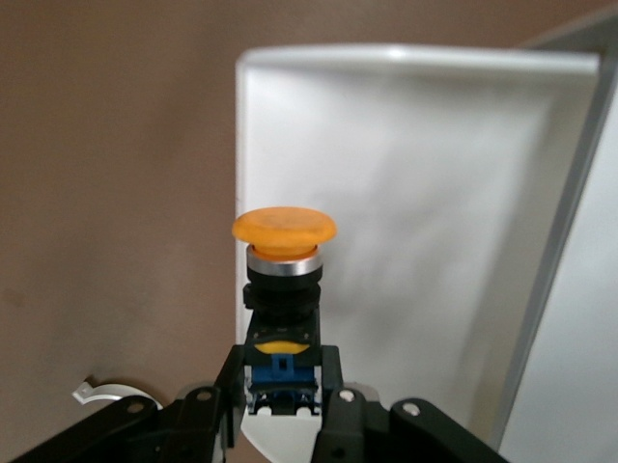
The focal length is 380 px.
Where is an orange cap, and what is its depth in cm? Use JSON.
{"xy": [282, 233], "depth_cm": 13.3}
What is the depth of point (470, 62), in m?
0.199
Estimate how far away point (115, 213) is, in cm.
48.7
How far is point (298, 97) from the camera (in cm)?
22.0
